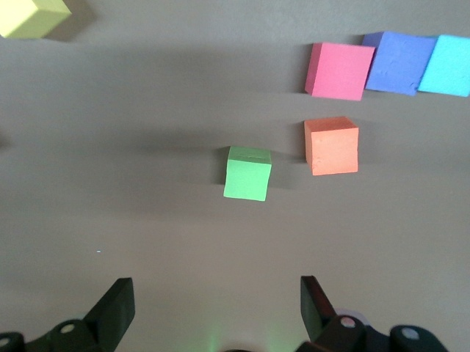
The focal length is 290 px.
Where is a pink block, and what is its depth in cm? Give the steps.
Location: (338, 67)
Endpoints: (308, 68), (367, 74)
Size in pixels = sqrt((367 - 308)**2 + (74 - 68)**2) = 59 px
True size ~ 7.1 cm
Depth = focal length * true size / size in pixels = 290 * 7.1 / 59 = 34.9 cm
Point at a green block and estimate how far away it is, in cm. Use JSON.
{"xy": [248, 164], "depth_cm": 38.5}
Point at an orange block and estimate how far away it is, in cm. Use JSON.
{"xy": [332, 137], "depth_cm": 36.3}
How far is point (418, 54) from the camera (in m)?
0.309
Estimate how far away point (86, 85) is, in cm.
40.9
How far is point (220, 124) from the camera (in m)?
0.421
